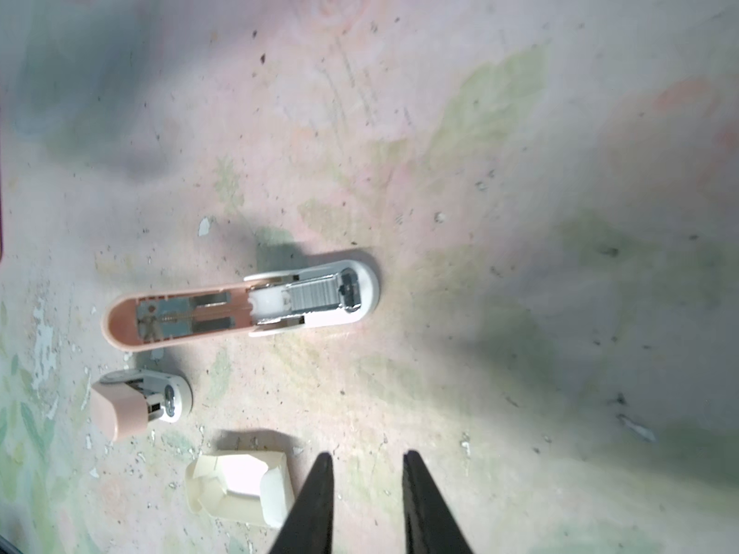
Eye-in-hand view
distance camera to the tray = 18.5 cm.
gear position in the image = Not in this picture.
